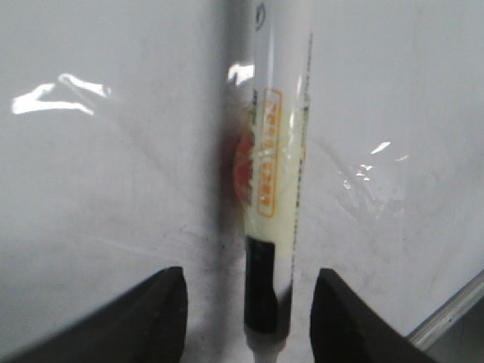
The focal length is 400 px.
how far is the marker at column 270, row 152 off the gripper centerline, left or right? Right: 0.5cm.
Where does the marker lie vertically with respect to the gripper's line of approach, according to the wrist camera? Up: 4.0cm.
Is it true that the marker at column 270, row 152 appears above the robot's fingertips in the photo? Yes.
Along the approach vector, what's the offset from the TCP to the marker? Approx. 1.0cm.
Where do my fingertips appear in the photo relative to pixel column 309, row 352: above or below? Above.
